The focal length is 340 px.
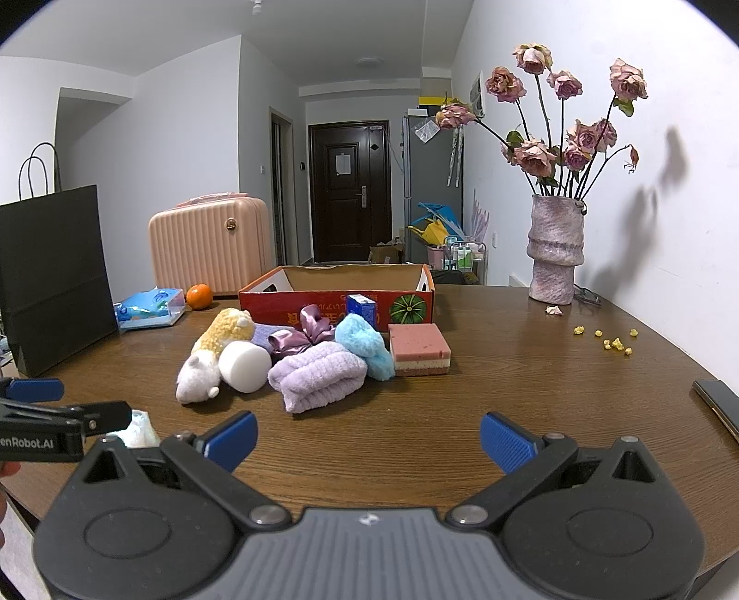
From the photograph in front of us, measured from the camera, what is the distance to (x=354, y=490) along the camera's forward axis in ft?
0.842

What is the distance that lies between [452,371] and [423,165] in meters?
2.997

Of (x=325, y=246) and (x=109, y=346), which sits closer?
(x=109, y=346)

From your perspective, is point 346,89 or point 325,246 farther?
point 325,246

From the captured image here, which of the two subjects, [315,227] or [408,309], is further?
[315,227]

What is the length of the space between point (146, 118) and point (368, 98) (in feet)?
10.046

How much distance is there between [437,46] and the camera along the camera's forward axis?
2.456 metres

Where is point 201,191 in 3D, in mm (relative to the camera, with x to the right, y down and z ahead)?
(-1566, -1306, 2708)

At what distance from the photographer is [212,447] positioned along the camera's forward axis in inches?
3.63

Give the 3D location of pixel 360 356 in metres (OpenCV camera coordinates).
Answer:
(-0.012, 0.026, 0.386)

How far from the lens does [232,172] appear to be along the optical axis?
263.9 centimetres

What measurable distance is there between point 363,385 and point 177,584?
37.7cm

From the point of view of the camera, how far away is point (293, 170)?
12.982 ft

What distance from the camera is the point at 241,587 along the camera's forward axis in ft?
0.119

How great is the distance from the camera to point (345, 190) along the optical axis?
473.7 centimetres

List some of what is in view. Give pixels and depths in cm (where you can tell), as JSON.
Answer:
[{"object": "purple satin bow", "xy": [302, 335], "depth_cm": 44.7}, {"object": "phone", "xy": [718, 402]}, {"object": "yellow-and-white plush animal", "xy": [209, 356], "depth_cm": 38.3}, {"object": "pink sponge block", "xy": [420, 349], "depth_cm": 42.7}, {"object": "white foam cylinder", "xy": [244, 366], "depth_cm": 37.8}, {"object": "lilac rolled towel", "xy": [318, 377], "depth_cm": 34.6}]

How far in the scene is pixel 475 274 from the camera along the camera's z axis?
87.69 inches

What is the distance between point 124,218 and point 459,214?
346.5cm
